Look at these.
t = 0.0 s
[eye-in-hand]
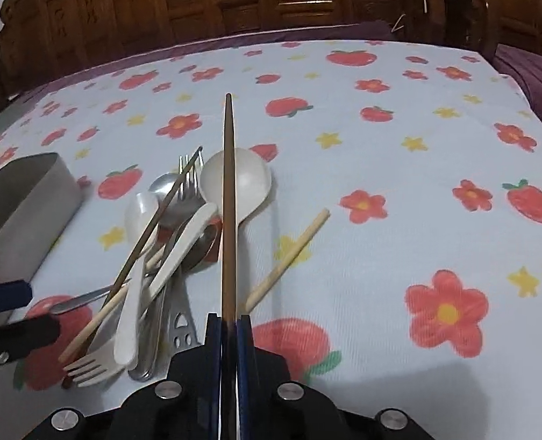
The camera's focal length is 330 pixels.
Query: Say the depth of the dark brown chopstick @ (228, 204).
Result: 16 centimeters.
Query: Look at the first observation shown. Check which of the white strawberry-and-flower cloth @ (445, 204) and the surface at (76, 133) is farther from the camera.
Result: The surface at (76, 133).
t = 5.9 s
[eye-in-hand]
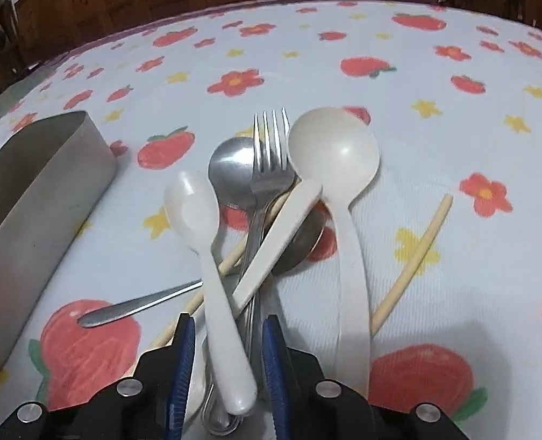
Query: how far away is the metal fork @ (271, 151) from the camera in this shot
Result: 19 centimeters.
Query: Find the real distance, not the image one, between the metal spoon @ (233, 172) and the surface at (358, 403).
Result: 15 centimeters.
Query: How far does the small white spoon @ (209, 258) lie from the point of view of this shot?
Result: 16 centimeters.
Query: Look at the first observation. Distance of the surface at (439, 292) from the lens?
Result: 18 centimeters.
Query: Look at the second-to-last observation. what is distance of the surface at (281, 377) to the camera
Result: 8 centimeters.
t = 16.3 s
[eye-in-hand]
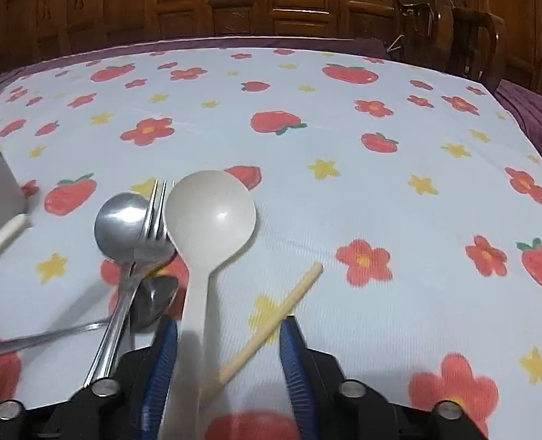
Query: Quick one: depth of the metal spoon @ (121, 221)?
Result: 19 centimeters.
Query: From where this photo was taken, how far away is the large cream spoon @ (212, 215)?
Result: 20 centimeters.
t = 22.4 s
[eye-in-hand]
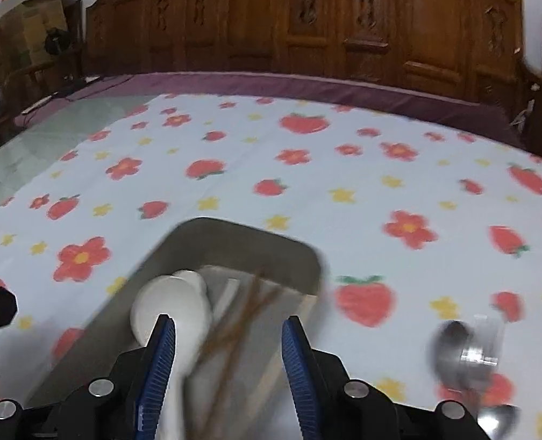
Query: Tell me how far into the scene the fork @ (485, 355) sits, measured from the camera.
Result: 19 centimeters.
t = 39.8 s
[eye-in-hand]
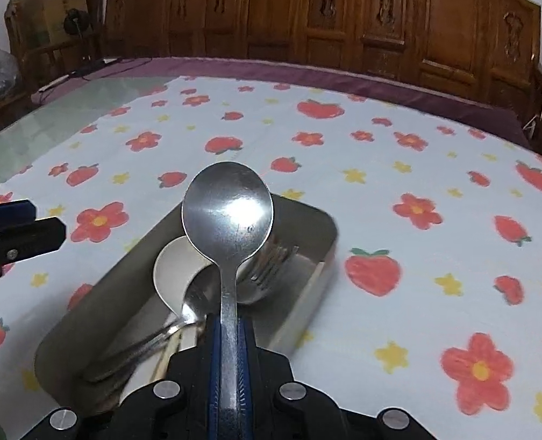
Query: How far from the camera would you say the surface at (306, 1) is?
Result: 109 centimeters.
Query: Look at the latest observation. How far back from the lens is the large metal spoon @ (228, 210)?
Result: 15 centimeters.
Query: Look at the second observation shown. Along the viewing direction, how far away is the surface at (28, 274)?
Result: 17 centimeters.
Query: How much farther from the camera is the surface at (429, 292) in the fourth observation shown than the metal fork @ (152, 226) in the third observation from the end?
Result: 7 centimeters.
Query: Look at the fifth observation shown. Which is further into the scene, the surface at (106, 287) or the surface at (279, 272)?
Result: The surface at (279, 272).
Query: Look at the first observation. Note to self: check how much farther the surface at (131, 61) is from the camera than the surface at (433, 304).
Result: 96 centimeters.
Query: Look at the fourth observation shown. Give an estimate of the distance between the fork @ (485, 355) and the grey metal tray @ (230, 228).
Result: 22 centimeters.
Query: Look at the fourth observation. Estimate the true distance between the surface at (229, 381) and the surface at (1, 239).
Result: 37 centimeters.
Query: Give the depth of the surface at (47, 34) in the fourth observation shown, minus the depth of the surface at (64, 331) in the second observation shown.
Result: 118 centimeters.
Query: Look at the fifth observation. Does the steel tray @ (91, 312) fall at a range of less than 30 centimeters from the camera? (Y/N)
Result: Y.
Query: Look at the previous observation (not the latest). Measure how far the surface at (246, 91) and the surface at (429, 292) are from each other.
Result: 93 centimeters.
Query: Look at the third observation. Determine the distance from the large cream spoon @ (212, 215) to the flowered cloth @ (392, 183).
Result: 14 centimeters.
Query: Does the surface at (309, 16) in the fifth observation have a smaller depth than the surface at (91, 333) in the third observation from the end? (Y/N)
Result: N.
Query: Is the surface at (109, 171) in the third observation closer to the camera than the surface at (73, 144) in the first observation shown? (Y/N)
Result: Y.
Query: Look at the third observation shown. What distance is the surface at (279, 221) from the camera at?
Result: 21 centimeters.
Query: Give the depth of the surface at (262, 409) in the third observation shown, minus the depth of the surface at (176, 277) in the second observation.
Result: -4 centimeters.
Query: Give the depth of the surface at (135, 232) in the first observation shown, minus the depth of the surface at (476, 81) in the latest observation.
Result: -68 centimeters.
